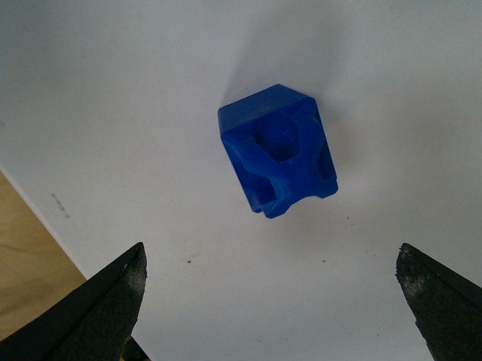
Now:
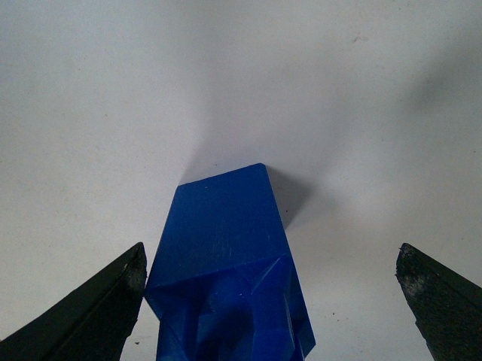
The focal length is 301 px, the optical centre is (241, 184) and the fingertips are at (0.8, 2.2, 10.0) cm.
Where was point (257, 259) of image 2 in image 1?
[292, 102]
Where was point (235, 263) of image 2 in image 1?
[279, 108]
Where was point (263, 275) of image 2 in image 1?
[298, 111]
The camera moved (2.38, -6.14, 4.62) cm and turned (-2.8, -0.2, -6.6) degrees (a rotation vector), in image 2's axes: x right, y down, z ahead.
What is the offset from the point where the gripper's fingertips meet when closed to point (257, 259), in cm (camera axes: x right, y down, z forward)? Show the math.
In image 1: (292, 102)
Lens distortion: small
Corrected for the turn = (292, 102) rotated by (2.8, 0.2, 6.6) degrees = (304, 93)
Disparity in y = 93 - 259 = -166 px
Pixels from centre = 93 - 184 = -91 px
Depth = (focal length * move down - pixels from centre * move ahead) / disparity = (301 * (-6.14) - (-91) * 4.62) / (-166) = (-1848.14 - (-420.42)) / (-166) = -1427.72 / (-166) = 8.6 cm
Right of the camera = (x - centre x) * depth / focal length = (257 - 241) * 8.6 / 301 = 0.5 cm
Down from the camera = (y - centre y) * depth / focal length = (259 - 184) * 8.6 / 301 = 2.1 cm
Offset = (right, down, depth) - fingertips = (0.5, 2.1, 8.6) - (0.8, 2.2, 10.0) = (-0.3, -0.1, -1.4) cm
Would closing now pinch that exact spot? yes
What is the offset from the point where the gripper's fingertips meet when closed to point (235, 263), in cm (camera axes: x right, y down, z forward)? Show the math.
In image 1: (279, 108)
Lens distortion: small
Corrected for the turn = (279, 108) rotated by (2.8, 0.2, 6.6) degrees = (290, 97)
Disparity in y = 97 - 263 = -166 px
Pixels from centre = 97 - 184 = -87 px
Depth = (focal length * move down - pixels from centre * move ahead) / disparity = (301 * (-6.14) - (-87) * 4.62) / (-166) = (-1848.14 - (-401.94)) / (-166) = -1446.2 / (-166) = 8.7 cm
Right of the camera = (x - centre x) * depth / focal length = (235 - 241) * 8.7 / 301 = -0.2 cm
Down from the camera = (y - centre y) * depth / focal length = (263 - 184) * 8.7 / 301 = 2.3 cm
Offset = (right, down, depth) - fingertips = (-0.2, 2.3, 8.7) - (0.8, 2.2, 10.0) = (-1.0, 0.1, -1.3) cm
Would closing now pinch that exact spot? yes
